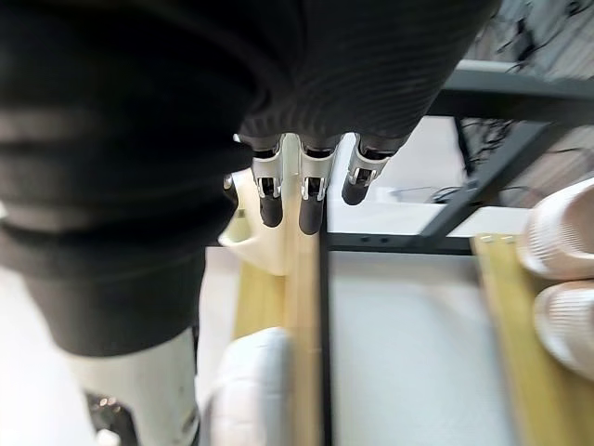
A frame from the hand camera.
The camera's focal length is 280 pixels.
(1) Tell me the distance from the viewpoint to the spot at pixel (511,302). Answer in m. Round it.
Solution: It's 0.37 m away.
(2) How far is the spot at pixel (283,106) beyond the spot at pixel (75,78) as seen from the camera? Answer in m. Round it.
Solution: by 0.03 m
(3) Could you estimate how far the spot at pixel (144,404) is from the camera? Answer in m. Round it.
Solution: It's 0.06 m away.
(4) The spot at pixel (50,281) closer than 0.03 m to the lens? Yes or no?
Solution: No.
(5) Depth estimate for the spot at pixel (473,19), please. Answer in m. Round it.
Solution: It's about 0.05 m away.
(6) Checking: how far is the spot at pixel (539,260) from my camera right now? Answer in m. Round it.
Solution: 0.32 m, roughly.
